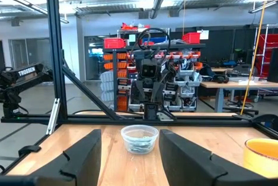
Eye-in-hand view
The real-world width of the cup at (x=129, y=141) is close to 3.3 inches.
